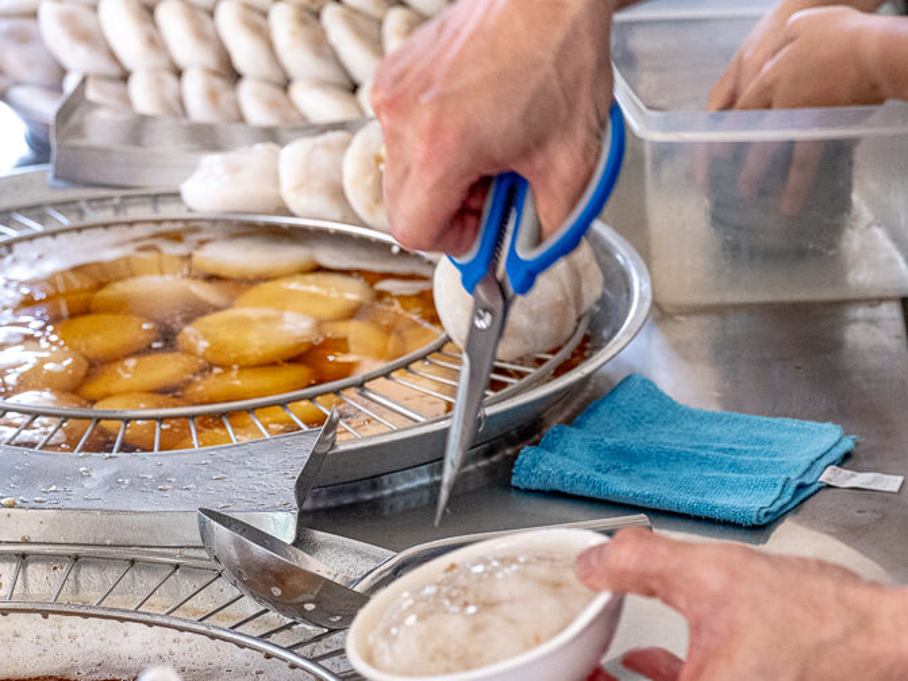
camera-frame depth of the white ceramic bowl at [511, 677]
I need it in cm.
The depth is 73.0 cm.
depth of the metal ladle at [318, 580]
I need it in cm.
The depth is 92.1 cm.
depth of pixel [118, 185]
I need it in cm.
The depth is 153.7 cm.
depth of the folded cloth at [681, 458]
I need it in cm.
The depth is 114.9 cm.
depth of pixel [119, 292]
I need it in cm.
The depth is 136.0 cm.
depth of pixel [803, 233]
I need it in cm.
The depth is 136.3 cm.
